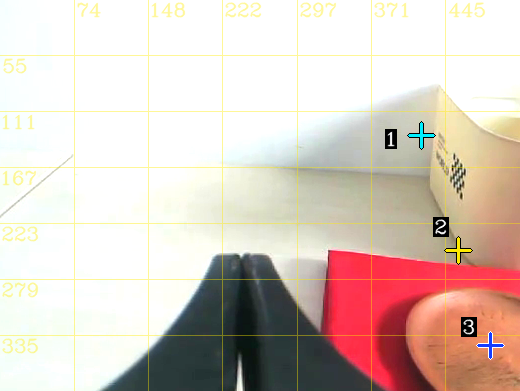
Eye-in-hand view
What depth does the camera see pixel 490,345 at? It's roughly 40.0 centimetres from the lens.
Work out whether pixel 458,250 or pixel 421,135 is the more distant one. Pixel 421,135 is further.
